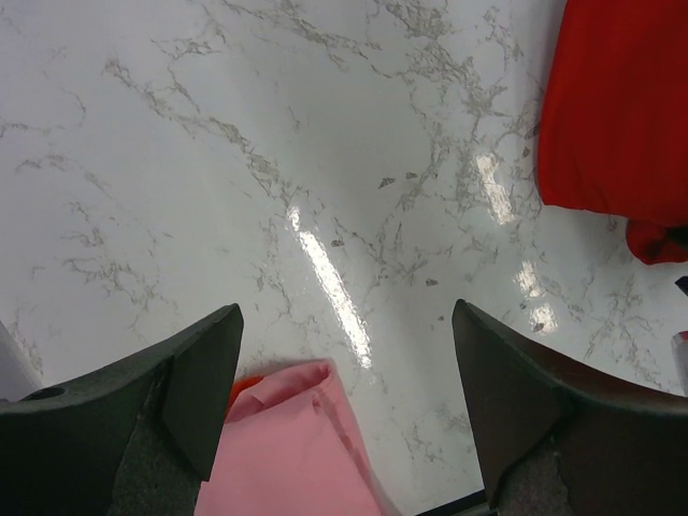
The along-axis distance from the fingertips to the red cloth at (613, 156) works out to 15.6 cm.
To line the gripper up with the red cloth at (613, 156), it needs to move 18.3 cm right.
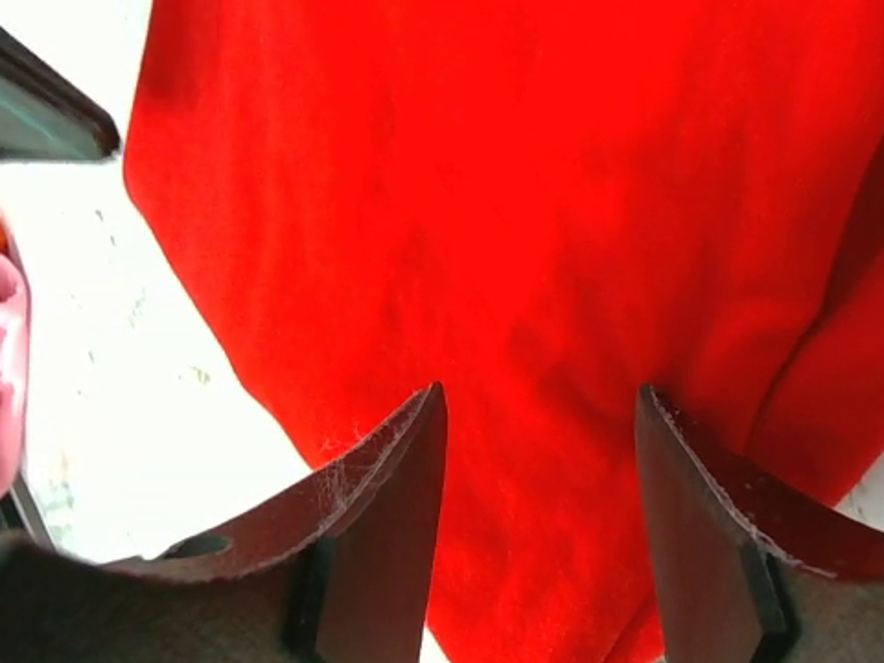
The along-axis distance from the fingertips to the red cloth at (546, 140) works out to 4.5 cm.
